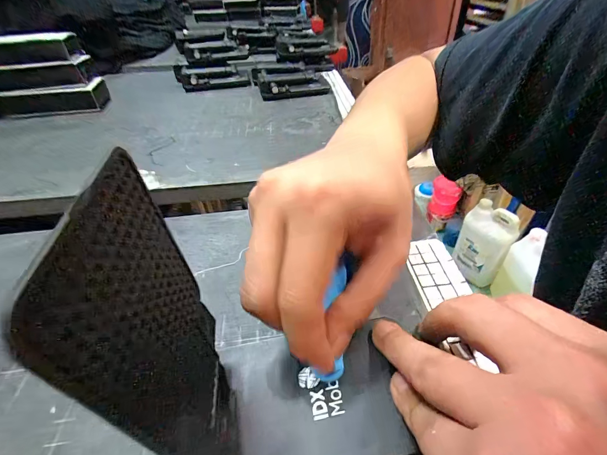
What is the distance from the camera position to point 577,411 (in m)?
0.07

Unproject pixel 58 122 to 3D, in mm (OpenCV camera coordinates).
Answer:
(-336, -144, 462)

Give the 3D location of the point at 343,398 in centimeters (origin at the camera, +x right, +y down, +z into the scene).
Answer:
(1.9, 8.0, 14.0)

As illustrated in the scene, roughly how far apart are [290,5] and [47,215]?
4.097 ft

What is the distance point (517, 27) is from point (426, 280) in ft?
0.76

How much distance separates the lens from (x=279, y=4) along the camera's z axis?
1.20 m

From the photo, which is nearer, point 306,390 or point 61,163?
point 306,390

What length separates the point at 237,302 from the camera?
198 mm

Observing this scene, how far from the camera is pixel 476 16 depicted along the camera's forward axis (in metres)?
1.99

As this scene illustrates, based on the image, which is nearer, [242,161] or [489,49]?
[489,49]

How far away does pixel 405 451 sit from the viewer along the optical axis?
12.2cm

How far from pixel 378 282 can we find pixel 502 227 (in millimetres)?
1092

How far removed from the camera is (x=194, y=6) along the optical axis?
1235 mm

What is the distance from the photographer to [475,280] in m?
1.16

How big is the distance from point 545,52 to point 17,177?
514 millimetres

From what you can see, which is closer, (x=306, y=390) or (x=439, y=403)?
(x=439, y=403)

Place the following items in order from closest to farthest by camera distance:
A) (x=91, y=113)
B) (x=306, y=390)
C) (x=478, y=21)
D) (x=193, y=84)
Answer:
(x=306, y=390), (x=91, y=113), (x=193, y=84), (x=478, y=21)

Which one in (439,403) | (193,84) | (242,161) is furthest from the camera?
(193,84)

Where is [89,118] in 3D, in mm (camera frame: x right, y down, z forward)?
(-299, -151, 467)

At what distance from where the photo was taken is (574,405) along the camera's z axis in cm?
6.8

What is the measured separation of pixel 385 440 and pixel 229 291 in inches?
4.91

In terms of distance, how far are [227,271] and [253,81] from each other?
16.95 inches

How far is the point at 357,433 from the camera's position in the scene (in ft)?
0.42
